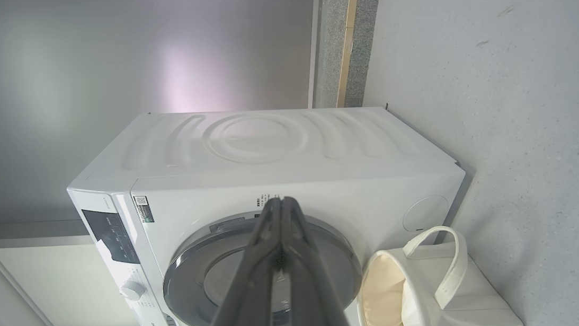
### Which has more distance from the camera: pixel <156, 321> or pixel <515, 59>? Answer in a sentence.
Checking pixel <515, 59> against pixel <156, 321>, the farther from the camera turns out to be pixel <156, 321>.

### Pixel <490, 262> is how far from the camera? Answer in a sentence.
The distance from the camera to pixel <490, 262> comes out to 20.9 in.

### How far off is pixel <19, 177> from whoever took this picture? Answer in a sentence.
Seen from the camera, pixel <19, 177> lies at a depth of 51.1 in.

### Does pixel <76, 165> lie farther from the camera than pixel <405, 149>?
Yes

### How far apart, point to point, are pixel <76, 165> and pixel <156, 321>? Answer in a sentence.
The straight-line distance between pixel <76, 165> and pixel <156, 321> is 41.9 in.

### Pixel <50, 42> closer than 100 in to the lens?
Yes

